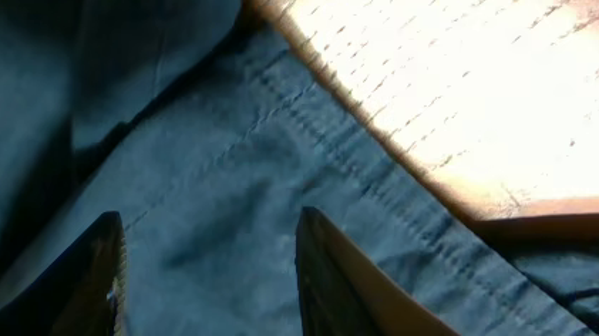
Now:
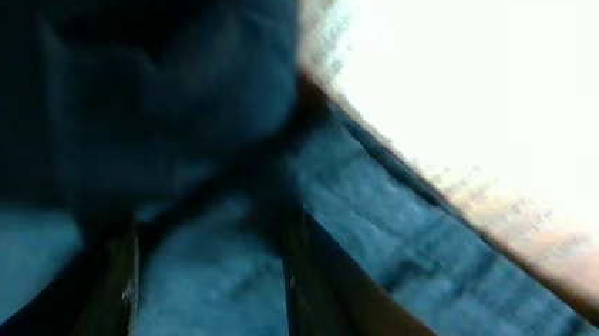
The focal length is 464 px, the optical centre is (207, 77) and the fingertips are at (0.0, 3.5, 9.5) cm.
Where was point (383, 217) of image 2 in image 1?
[308, 115]
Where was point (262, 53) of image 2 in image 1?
out of view
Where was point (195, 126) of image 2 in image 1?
[182, 11]
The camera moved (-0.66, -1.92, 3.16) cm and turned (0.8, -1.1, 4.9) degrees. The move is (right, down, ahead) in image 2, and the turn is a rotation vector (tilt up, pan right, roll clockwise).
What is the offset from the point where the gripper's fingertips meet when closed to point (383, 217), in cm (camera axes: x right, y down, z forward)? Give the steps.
Match in image 1: (308, 115)
Lens distortion: small
With the camera's turn undone = (308, 115) rotated by (-0.8, 1.1, -4.9) degrees = (321, 113)
Shift in y = 113 - 217 = -104 px
Pixels from centre = 113 - 77 = 36 px
Depth = (focal length × move down - pixels from centre × move ahead) / shift = (464 × (-1.92) - 36 × 3.16) / (-104) = (-890.88 - 113.76) / (-104) = -1004.64 / (-104) = 9.7 cm
Right of the camera = (x - centre x) × depth / focal length = (383 - 207) × 9.7 / 464 = 3.7 cm
Down from the camera = (y - centre y) × depth / focal length = (217 - 77) × 9.7 / 464 = 2.9 cm
Offset = (right, down, depth) - fingertips = (3.7, 2.9, 9.7) - (0.0, 3.5, 9.5) = (3.7, -0.6, 0.2) cm
Between the fingers? maybe
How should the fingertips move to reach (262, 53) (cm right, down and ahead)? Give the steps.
Match in image 1: out of view, so can't triangulate
Estimated depth ≈ 8.2 cm
Right of the camera = (x - centre x) × depth / focal length = (262 - 207) × 8.2 / 464 = 1.0 cm
Down from the camera = (y - centre y) × depth / focal length = (53 - 77) × 8.2 / 464 = -0.4 cm
Offset = (right, down, depth) - fingertips = (1.0, -0.4, 8.2) - (0.0, 3.5, 9.5) = (1.0, -3.9, -1.3) cm
Between the fingers? no
